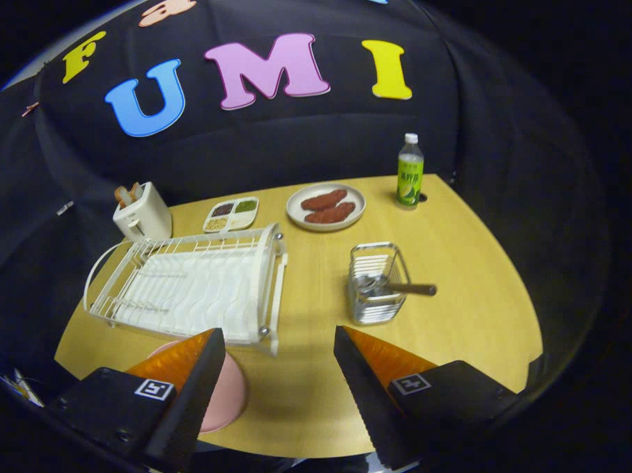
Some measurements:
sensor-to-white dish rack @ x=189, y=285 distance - 16.1 inches
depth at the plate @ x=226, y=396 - 8.8 inches
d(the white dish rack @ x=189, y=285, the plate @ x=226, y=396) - 10.8 inches
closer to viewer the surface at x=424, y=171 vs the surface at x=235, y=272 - the surface at x=235, y=272
